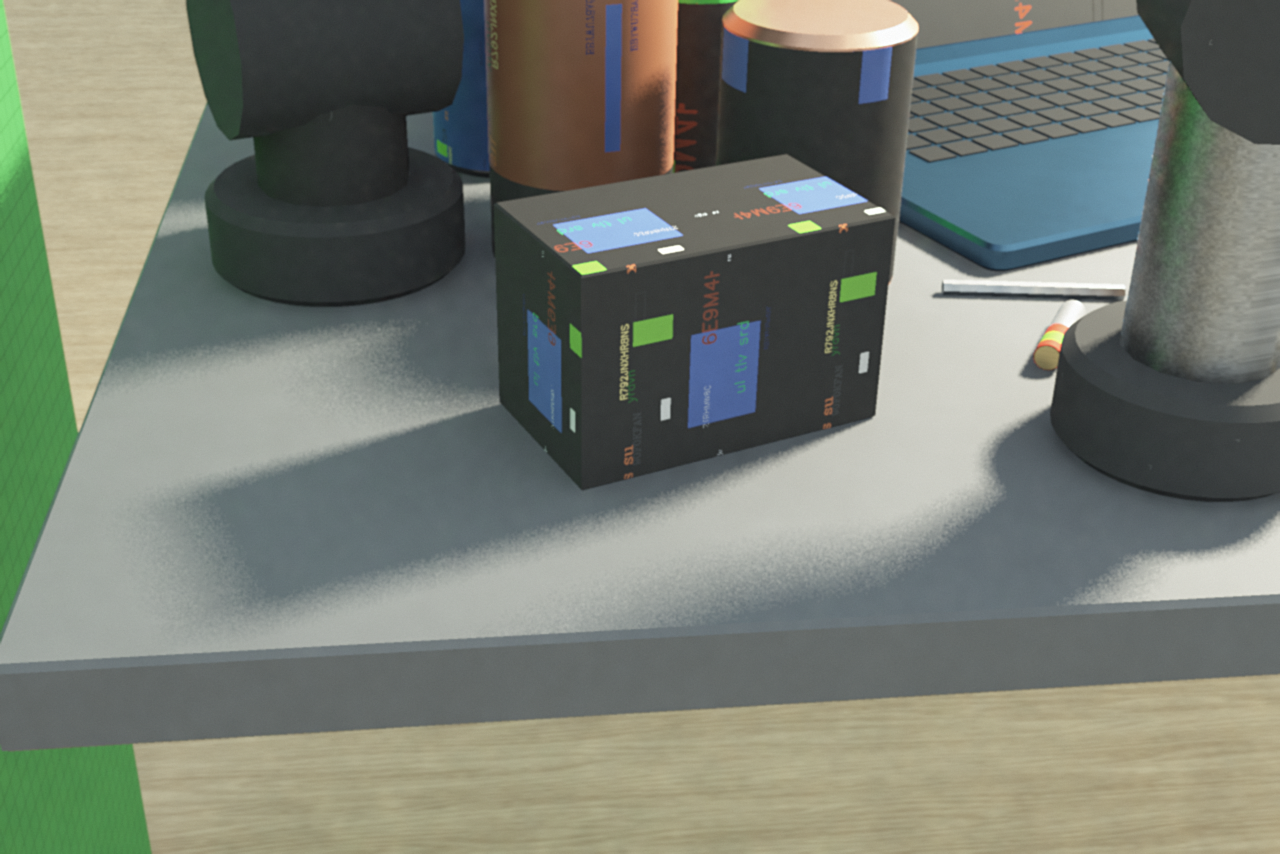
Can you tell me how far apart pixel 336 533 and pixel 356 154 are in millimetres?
192

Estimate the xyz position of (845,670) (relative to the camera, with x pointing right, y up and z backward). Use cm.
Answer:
(5.9, -7.0, -46.2)

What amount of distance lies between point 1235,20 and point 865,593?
19.0cm

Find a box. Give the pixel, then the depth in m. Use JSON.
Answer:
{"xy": [689, 314], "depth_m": 0.501}

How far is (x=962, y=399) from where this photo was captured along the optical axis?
57.2 cm

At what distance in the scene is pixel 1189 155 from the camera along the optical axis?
0.484m

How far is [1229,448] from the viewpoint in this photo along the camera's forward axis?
0.499 metres

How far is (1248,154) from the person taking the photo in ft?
1.551

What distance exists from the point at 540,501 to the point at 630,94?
192mm

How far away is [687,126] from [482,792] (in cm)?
103.2

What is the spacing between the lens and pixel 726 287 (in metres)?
0.503

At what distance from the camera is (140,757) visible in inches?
64.08

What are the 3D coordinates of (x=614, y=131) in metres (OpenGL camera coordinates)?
(-0.010, 0.115, -0.624)

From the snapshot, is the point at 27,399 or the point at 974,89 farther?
the point at 27,399

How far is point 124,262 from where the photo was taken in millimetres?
2718

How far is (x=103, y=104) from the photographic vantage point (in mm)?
3455

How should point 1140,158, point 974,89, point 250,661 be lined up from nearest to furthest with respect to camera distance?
point 250,661
point 1140,158
point 974,89

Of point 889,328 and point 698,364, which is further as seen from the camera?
point 889,328
